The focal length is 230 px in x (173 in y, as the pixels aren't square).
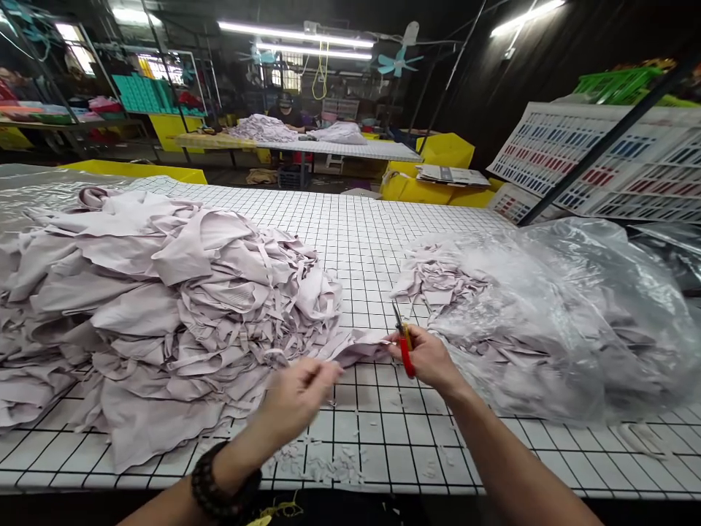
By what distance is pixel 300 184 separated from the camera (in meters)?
2.499

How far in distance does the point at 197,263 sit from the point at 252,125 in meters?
2.705

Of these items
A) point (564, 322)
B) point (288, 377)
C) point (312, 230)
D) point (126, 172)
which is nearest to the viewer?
point (288, 377)

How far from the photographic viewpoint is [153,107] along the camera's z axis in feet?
10.620

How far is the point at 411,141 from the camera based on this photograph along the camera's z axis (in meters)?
2.999

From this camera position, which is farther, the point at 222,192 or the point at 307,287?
the point at 222,192

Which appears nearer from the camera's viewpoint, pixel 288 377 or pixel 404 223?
pixel 288 377

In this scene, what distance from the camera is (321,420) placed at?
35.5 centimetres

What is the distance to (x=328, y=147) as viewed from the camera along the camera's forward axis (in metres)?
2.341

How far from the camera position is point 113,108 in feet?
6.750

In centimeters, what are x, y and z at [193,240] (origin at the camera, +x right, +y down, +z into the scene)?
(-23.8, -4.6, 32.6)

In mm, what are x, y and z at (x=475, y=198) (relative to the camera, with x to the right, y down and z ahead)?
(887, -614, 1754)

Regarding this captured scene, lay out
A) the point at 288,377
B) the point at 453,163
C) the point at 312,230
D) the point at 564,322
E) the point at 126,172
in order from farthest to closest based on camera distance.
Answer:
the point at 453,163 → the point at 126,172 → the point at 312,230 → the point at 564,322 → the point at 288,377

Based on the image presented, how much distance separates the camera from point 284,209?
3.213 feet

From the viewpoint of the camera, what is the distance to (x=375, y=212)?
1073 millimetres

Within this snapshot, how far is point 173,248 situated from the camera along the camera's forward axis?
30.3cm

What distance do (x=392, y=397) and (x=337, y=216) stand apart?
83.9cm

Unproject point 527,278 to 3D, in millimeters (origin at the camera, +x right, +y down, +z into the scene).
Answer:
(380, 44, 540)

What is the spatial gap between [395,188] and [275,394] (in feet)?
6.206

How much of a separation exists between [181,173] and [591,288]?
1.789 metres

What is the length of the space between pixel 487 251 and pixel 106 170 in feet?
6.882

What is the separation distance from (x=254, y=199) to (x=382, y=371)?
3.297ft

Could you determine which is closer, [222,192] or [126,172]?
[222,192]
